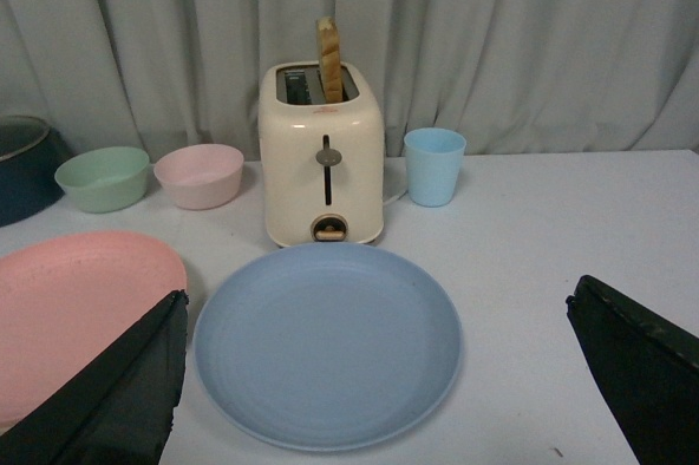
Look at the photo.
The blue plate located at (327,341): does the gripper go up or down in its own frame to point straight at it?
down
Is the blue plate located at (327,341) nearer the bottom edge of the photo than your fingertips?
yes
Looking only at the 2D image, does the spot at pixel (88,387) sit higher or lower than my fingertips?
lower
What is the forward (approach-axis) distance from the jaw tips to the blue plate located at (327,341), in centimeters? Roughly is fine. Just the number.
21
